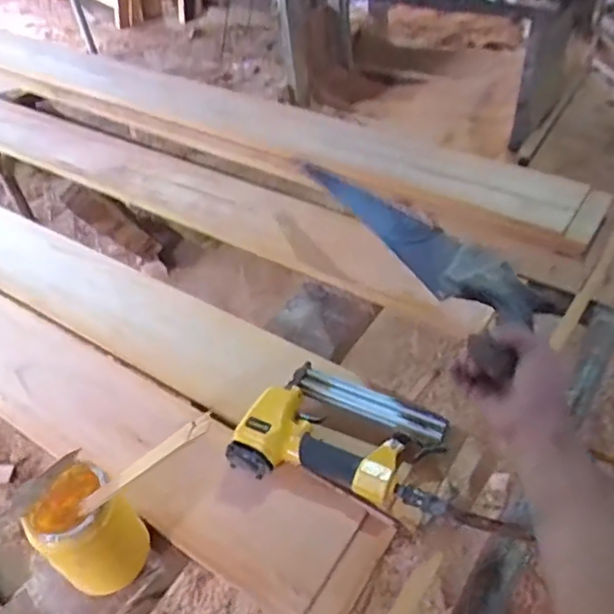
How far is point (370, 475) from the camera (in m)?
0.686
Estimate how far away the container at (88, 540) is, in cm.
63.7
